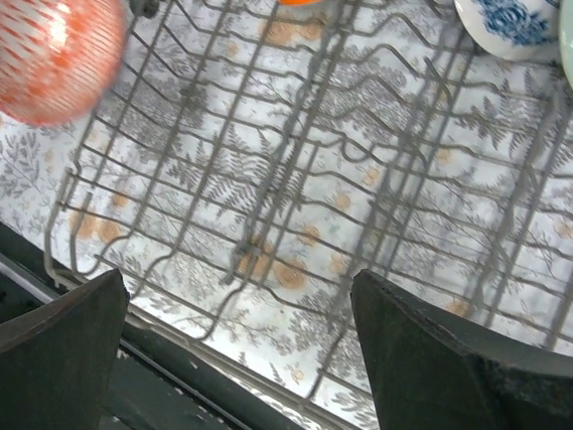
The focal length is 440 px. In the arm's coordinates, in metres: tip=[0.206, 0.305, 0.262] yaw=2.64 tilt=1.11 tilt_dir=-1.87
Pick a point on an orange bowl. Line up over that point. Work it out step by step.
Orange bowl: at (47, 20)
Where the gripper would land: (350, 299)
Gap right in the picture ≈ -0.154 m
Gap up in the picture ≈ 0.178 m
Picture right, in the arm's axes = (cos(yaw), sin(yaw)) = (cos(2.64), sin(2.64)) = (-0.877, 0.481)
Picture up, in the arm's axes = (-sin(yaw), cos(yaw)) = (-0.481, -0.877)
Move = gap right × picture right + gap up × picture up = -0.154 × (-0.877, 0.481) + 0.178 × (-0.481, -0.877) = (0.049, -0.230) m
Target = tip + move = (0.206, 0.305) + (0.049, -0.230) = (0.255, 0.075) m
Distance to move = √(0.049² + (-0.230)²) = 0.235 m
Lined up before the move (within 0.02 m)? 0.235 ≥ 0.02, so no
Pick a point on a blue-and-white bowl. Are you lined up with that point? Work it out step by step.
Blue-and-white bowl: at (507, 9)
Where the gripper would land: (350, 299)
Gap right in the picture ≈ 0.131 m
Gap up in the picture ≈ 0.196 m
Picture right, in the arm's axes = (cos(yaw), sin(yaw)) = (cos(2.64), sin(2.64)) = (-0.877, 0.481)
Picture up, in the arm's axes = (-sin(yaw), cos(yaw)) = (-0.481, -0.877)
Move = gap right × picture right + gap up × picture up = 0.131 × (-0.877, 0.481) + 0.196 × (-0.481, -0.877) = (-0.209, -0.109) m
Target = tip + move = (0.206, 0.305) + (-0.209, -0.109) = (-0.003, 0.196) m
Distance to move = √((-0.209)² + (-0.109)²) = 0.236 m
Lined up (within 0.02 m)? 0.236 ≥ 0.02, so no
